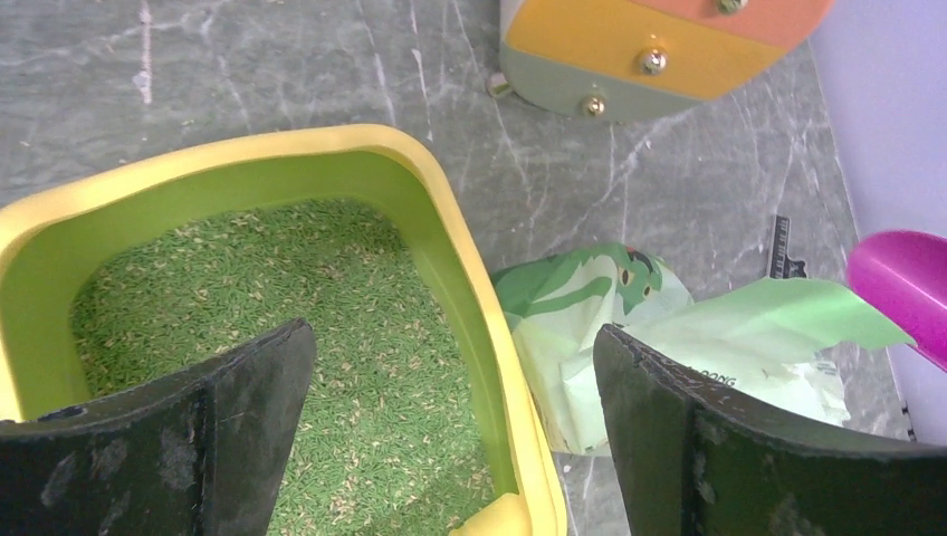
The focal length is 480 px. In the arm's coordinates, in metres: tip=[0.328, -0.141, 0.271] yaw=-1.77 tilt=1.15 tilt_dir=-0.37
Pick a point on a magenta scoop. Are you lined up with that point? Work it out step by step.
Magenta scoop: pixel (899, 257)
Where the gripper would land if it went straight down: (347, 358)
Offset right in the picture: about 0.279 m
Offset up in the picture: about 0.057 m
Picture right, in the arm's axes = (cos(yaw), sin(yaw)) = (cos(-1.77), sin(-1.77)) = (-0.198, -0.980)
Picture up, in the arm's axes = (-sin(yaw), cos(yaw)) = (0.980, -0.198)
Move = offset right * picture right + offset up * picture up = 0.279 * (-0.198, -0.980) + 0.057 * (0.980, -0.198) = (0.001, -0.285) m
Target = tip + move = (0.328, -0.141) + (0.001, -0.285) = (0.329, -0.426) m
Distance to move = sqrt(0.001^2 + (-0.285)^2) = 0.285 m
Lined up (within 0.02 m)? 0.285 >= 0.02, so no
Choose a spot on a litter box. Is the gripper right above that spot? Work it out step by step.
Litter box: pixel (363, 162)
Where the gripper would land if it went straight down: (347, 358)
Offset right in the picture: about -0.012 m (as if seen from straight overhead; perspective puts the point's pixel right of the landing spot)
Offset up in the picture: about 0.118 m
Picture right, in the arm's axes = (cos(yaw), sin(yaw)) = (cos(-1.77), sin(-1.77)) = (-0.198, -0.980)
Picture up, in the arm's axes = (-sin(yaw), cos(yaw)) = (0.980, -0.198)
Move = offset right * picture right + offset up * picture up = -0.012 * (-0.198, -0.980) + 0.118 * (0.980, -0.198) = (0.118, -0.012) m
Target = tip + move = (0.328, -0.141) + (0.118, -0.012) = (0.446, -0.153) m
Distance to move = sqrt(0.118^2 + (-0.012)^2) = 0.119 m
Lined up (within 0.02 m)? 0.119 >= 0.02, so no
